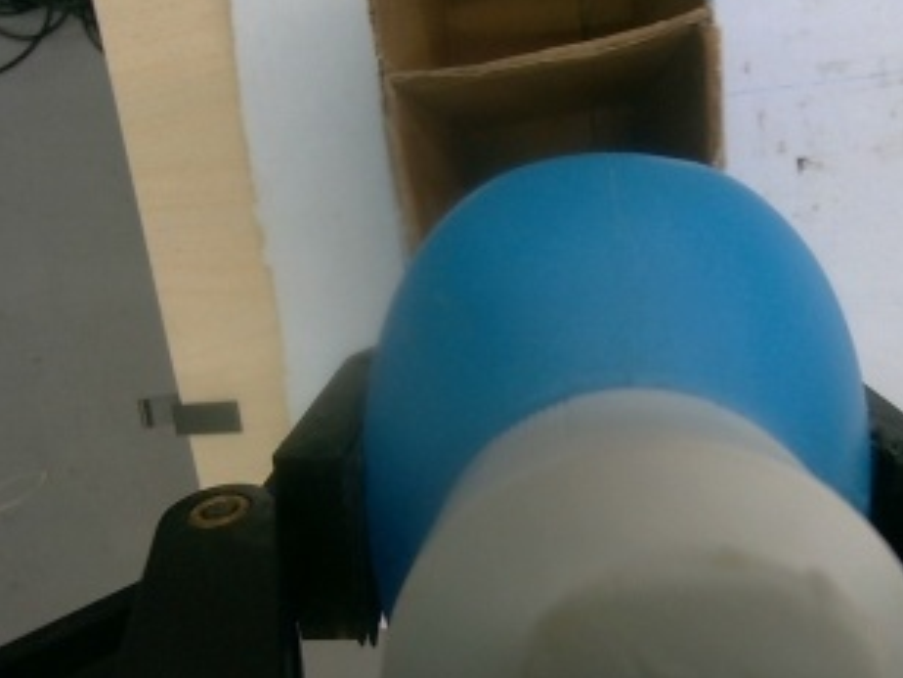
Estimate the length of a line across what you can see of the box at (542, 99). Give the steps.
True size ≈ 9.8 cm
Edges: (385, 120), (716, 78)
Size in pixels = √((716 - 385)² + (120 - 78)²) = 334 px
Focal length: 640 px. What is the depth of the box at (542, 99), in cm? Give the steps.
Distance = focal length × true size / size in pixels = 640 × 9.8 / 334 = 18.8 cm
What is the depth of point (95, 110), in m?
1.035
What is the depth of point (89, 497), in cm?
115.8
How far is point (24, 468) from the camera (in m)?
1.158
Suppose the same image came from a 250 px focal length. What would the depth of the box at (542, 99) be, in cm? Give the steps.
Distance = focal length × true size / size in pixels = 250 × 9.8 / 334 = 7.3 cm
